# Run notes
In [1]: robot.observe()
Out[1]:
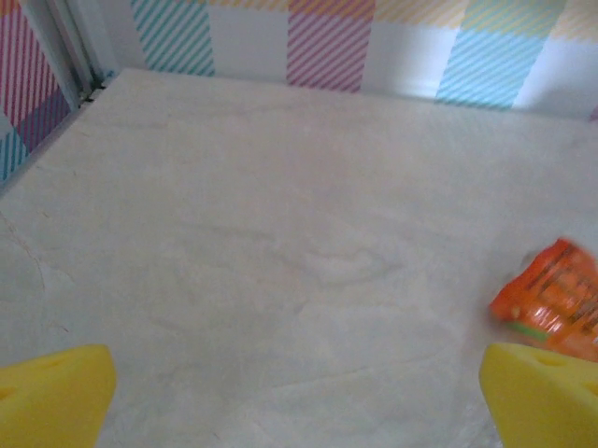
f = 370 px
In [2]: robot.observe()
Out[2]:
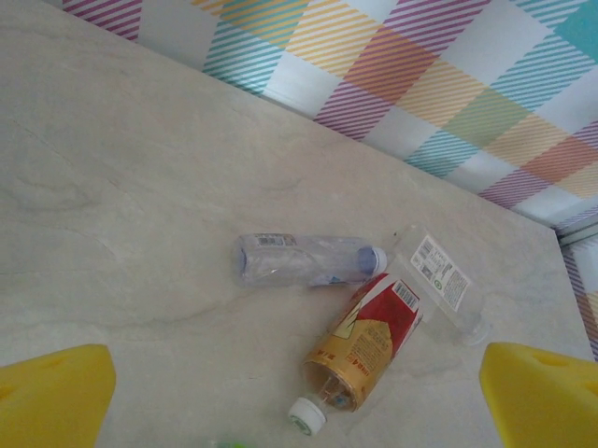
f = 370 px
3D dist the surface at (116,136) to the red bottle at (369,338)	34.0 centimeters.
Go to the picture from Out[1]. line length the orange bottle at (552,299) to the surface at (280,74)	35.6 centimeters.
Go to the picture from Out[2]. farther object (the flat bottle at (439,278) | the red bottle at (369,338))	The flat bottle.
